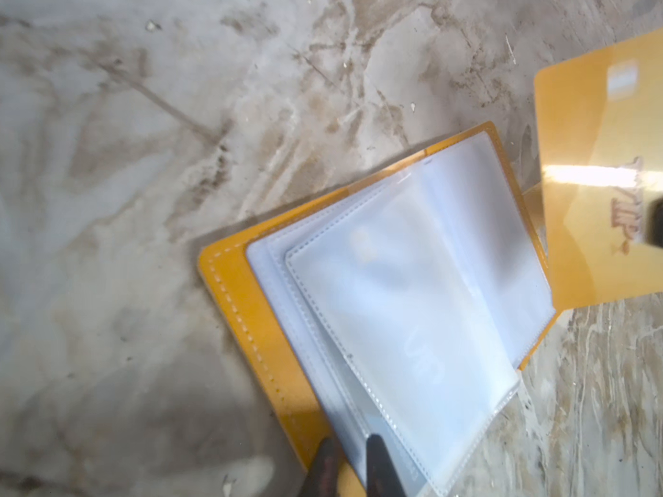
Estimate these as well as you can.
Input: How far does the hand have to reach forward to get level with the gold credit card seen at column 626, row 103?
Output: Roughly 5.7cm ahead of the tips.
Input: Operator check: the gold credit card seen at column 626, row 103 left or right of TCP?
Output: From what I can see, right.
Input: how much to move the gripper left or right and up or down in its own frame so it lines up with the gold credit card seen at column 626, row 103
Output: Go 9.3cm right and 8.7cm up.
